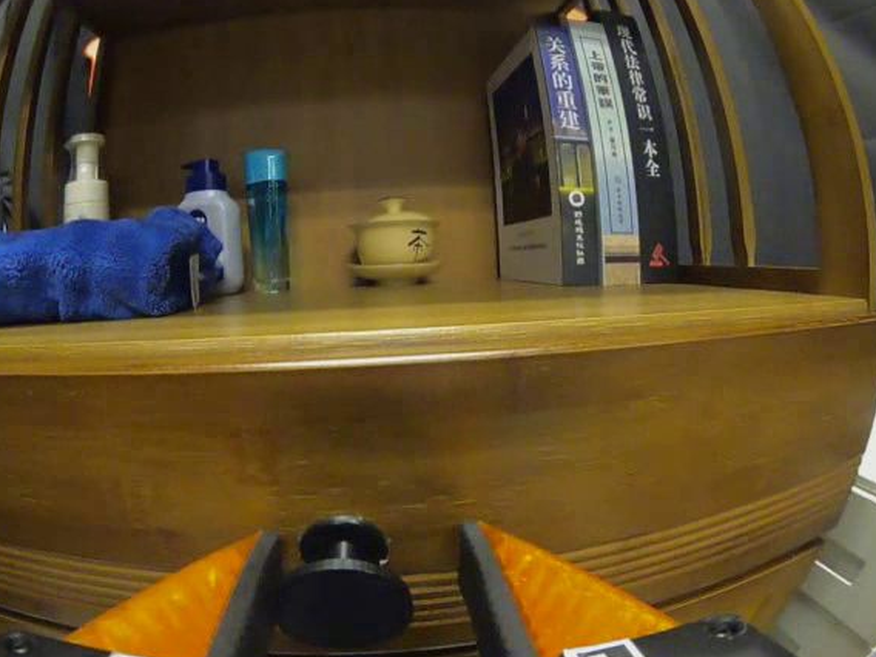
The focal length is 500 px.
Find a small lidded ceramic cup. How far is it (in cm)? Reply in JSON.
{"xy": [395, 241], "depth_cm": 44.8}
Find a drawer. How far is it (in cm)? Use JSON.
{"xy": [353, 461], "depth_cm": 15.5}
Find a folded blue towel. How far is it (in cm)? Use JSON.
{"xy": [64, 272], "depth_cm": 22.5}
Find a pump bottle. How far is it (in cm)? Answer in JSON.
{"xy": [85, 179], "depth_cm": 40.8}
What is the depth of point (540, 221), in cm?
38.3
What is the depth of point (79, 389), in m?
0.15
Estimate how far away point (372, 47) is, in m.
0.49
